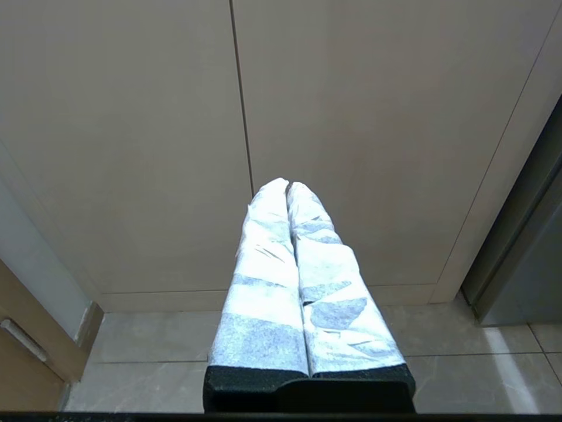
Q: camera to the surface at (95, 354) distance pls
[centimetres]
A: 100.1
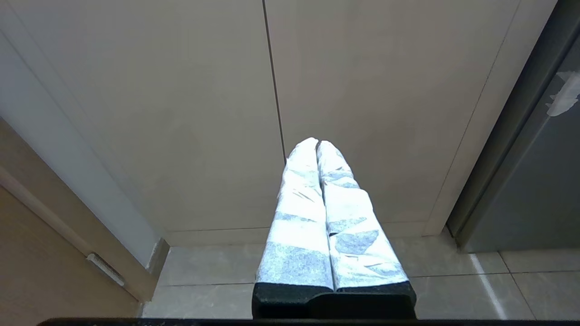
Q: camera to the surface at (309, 114) distance pls
[centimetres]
A: 69.1
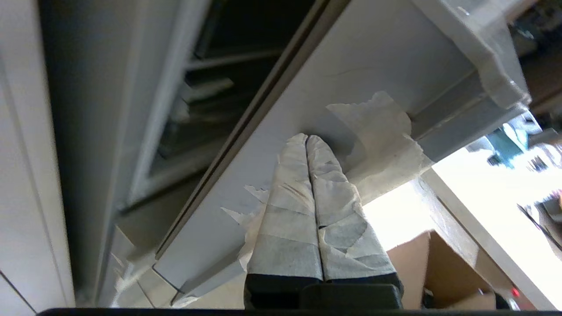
Q: camera to the surface at (465, 186) distance pls
[centimetres]
A: 74.0
